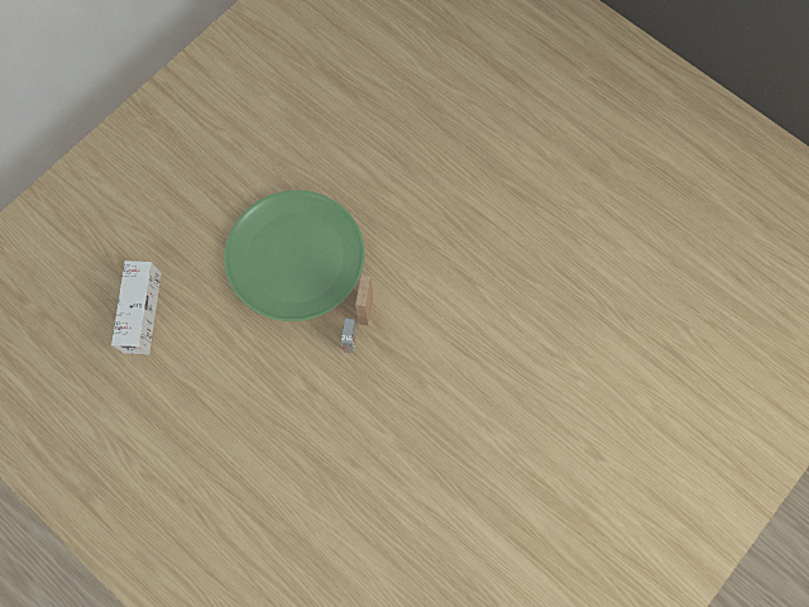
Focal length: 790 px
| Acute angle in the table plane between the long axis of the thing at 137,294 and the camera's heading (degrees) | 2° |
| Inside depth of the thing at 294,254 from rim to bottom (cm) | 1.3 cm |
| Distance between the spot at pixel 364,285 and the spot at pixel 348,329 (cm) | 7.0 cm |
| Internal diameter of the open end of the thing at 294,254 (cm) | 20.2 cm |
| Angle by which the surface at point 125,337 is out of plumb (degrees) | 90° |
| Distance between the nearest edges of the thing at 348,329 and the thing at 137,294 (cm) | 28.3 cm |
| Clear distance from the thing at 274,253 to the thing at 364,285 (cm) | 1.6 cm |
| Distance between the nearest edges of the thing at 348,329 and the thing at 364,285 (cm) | 0.9 cm |
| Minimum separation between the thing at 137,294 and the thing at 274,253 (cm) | 9.9 cm |
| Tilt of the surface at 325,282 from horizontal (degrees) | 1° |
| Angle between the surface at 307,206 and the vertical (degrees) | 69° |
